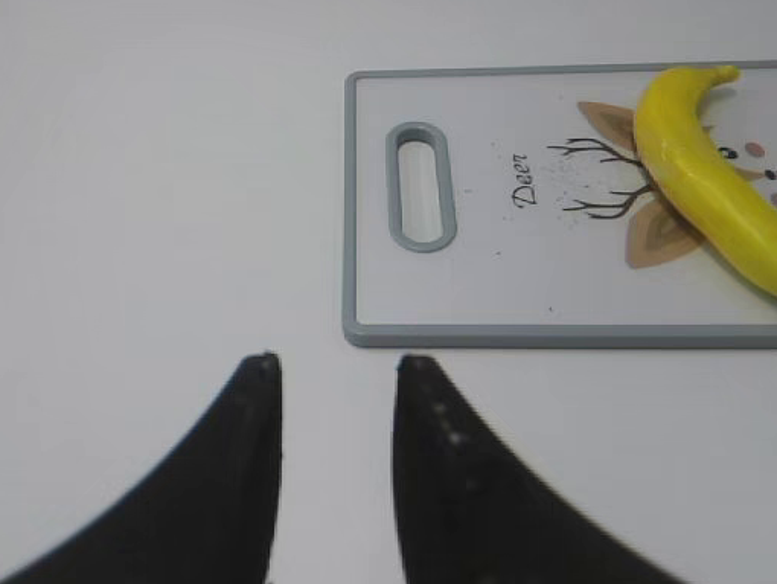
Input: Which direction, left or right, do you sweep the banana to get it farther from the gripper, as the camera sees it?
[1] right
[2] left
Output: 1
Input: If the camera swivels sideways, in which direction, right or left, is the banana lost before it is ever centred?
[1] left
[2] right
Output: 1
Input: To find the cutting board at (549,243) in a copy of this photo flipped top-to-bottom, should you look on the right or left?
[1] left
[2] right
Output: 2
